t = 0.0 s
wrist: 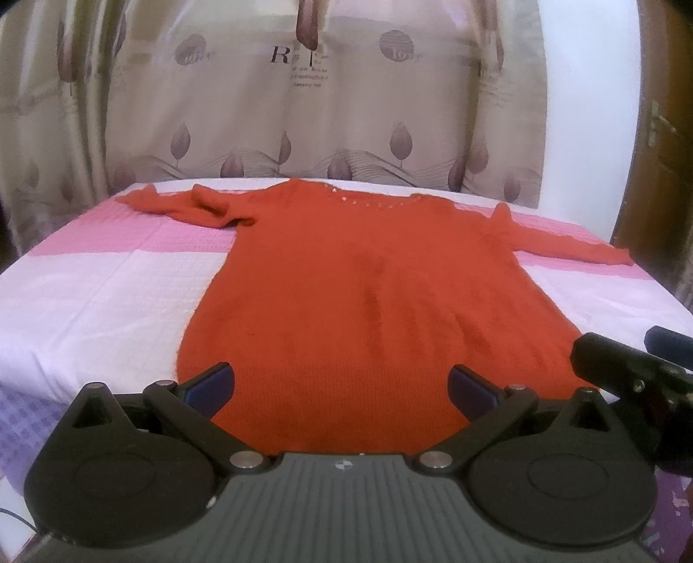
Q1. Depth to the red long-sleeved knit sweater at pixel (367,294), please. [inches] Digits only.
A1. 11.3

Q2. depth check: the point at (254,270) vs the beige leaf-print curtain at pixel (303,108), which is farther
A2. beige leaf-print curtain at pixel (303,108)

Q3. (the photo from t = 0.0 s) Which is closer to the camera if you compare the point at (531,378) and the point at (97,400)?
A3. point at (97,400)

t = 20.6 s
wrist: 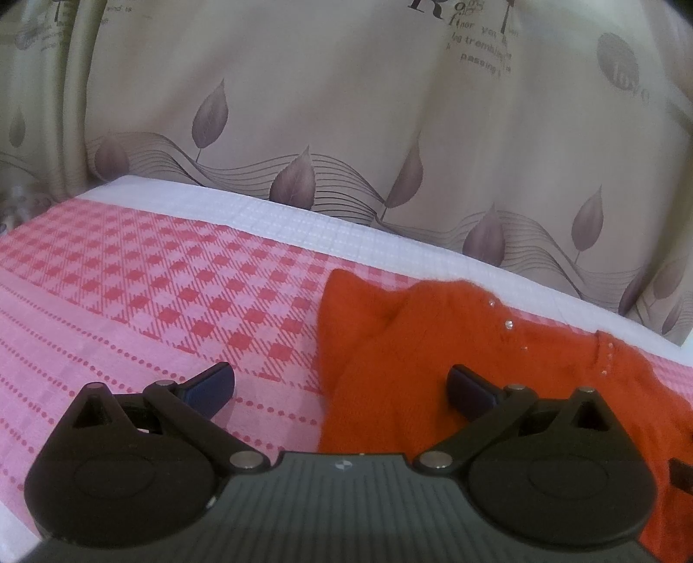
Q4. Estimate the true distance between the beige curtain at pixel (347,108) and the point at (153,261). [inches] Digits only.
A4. 10.1

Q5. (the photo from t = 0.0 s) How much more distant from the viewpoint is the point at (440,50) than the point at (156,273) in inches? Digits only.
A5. 10.7

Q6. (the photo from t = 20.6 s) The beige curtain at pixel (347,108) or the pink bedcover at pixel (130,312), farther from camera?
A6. beige curtain

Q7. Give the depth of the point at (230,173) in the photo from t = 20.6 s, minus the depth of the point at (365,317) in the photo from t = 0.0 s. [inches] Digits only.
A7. 5.2

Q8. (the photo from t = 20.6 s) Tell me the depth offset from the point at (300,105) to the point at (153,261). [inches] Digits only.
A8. -3.8

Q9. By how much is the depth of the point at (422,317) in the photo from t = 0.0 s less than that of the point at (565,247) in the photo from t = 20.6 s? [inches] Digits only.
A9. 3.5

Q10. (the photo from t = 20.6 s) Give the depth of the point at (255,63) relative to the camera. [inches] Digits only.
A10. 12.1

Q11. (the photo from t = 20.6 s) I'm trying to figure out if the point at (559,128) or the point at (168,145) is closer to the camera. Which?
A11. point at (559,128)

